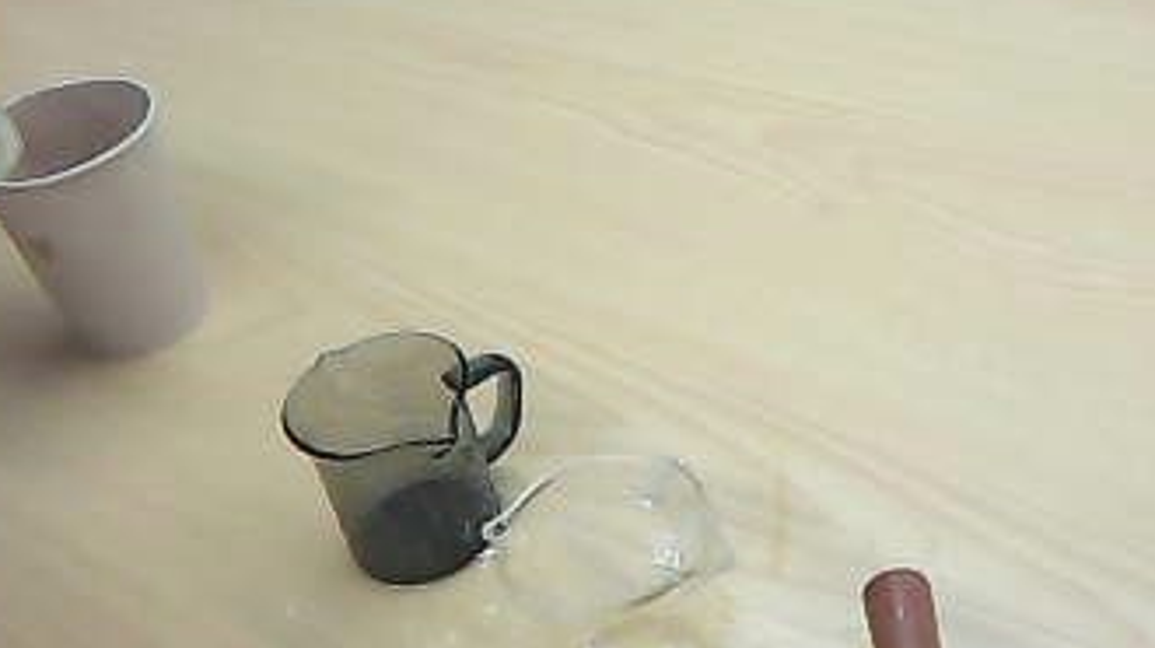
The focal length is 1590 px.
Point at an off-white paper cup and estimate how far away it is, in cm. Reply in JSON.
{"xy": [92, 215], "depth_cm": 58.3}
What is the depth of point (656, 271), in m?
0.624
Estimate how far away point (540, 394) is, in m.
0.576
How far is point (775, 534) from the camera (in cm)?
50.3
